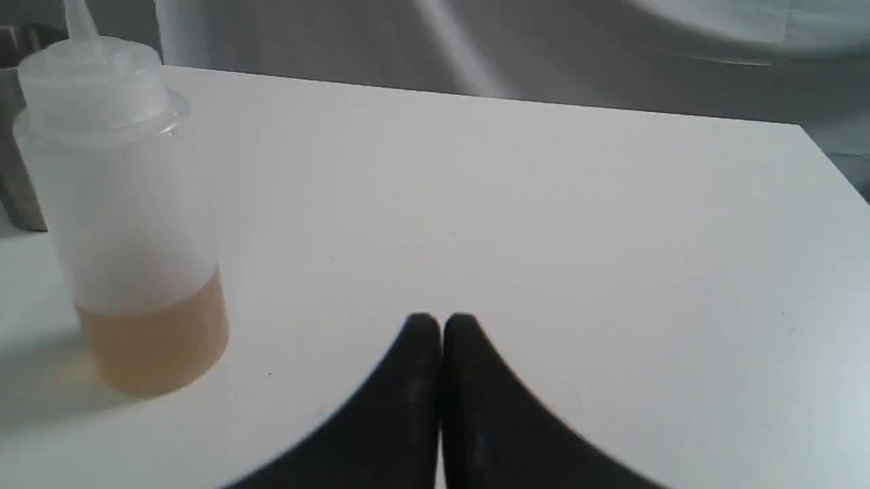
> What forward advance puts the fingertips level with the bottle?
15.1cm
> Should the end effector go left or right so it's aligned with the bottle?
Left
